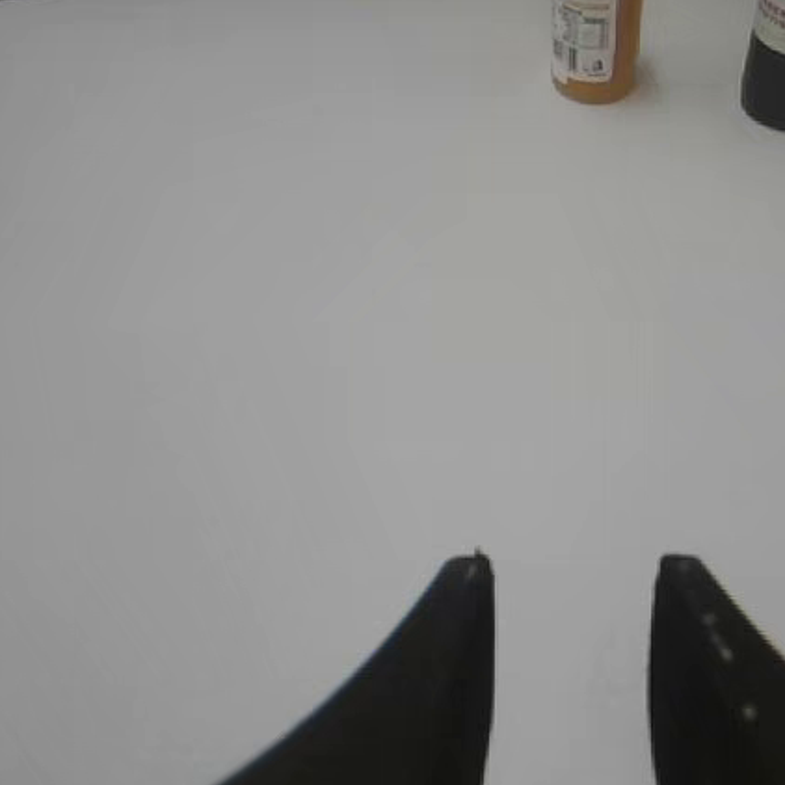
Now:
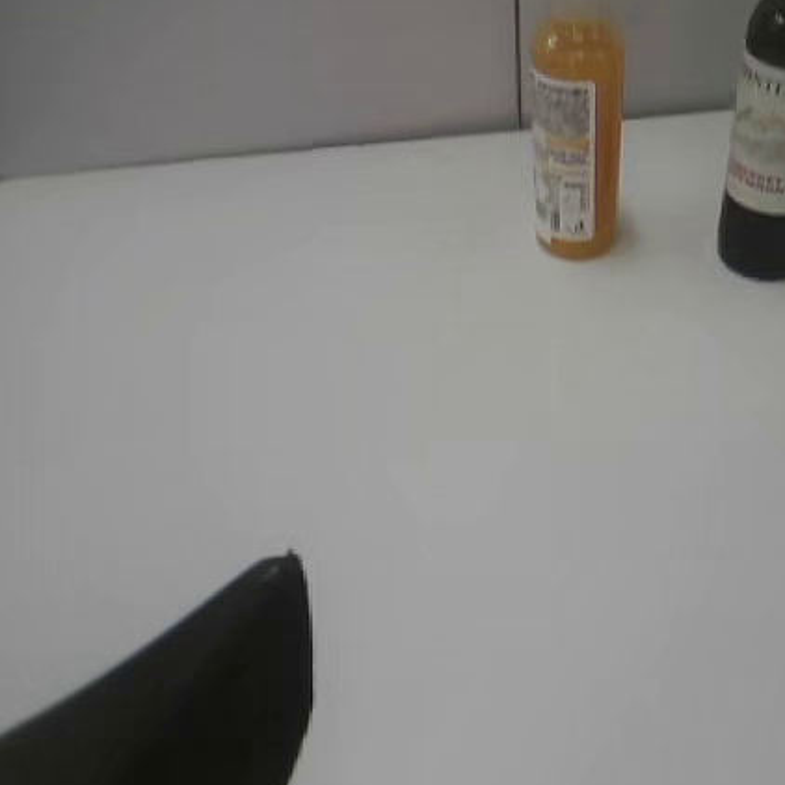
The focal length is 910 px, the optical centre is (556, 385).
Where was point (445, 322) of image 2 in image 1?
[458, 160]
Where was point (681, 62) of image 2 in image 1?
out of view
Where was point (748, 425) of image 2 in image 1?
[763, 272]
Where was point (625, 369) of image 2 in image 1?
[641, 213]
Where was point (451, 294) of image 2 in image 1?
[464, 132]
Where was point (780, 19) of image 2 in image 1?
out of view
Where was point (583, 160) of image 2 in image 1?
out of view
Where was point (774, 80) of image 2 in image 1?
out of view
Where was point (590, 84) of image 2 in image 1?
out of view
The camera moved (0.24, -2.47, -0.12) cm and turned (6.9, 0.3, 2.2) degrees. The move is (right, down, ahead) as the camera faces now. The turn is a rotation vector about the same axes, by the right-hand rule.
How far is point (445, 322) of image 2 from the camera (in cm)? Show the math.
Match in image 1: (458, 160)
Lens distortion: small
Without the rotation = (458, 160) rotated by (-6.9, -0.3, -2.2) degrees = (449, 277)
Disparity in y = 277 − 322 = -45 px
Pixels from centre = 277 − 385 = -108 px
Depth = (focal length × move down − pixels from centre × move ahead) / disparity = (910 × (-2.47) − (-108) × (-0.12)) / (-45) = (-2247.7 − 12.96) / (-45) = -2260.66 / (-45) = 50.2 cm
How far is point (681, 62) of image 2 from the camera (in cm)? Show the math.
Match in image 1: out of view, so can't triangulate
Depth by eye ≈ 65.7 cm
